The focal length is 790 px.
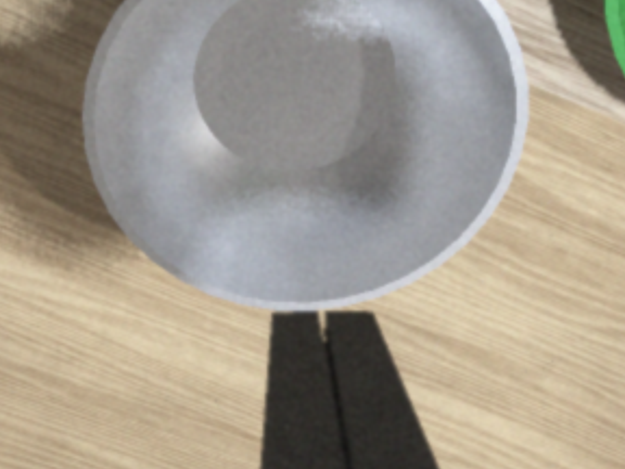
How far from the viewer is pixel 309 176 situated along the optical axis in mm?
256

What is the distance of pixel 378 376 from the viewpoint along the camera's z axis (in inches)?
3.53

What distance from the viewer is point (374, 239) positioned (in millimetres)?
248

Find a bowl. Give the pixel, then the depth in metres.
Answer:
(304,109), 0.245 metres

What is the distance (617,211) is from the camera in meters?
0.281

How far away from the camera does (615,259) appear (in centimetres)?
29.2
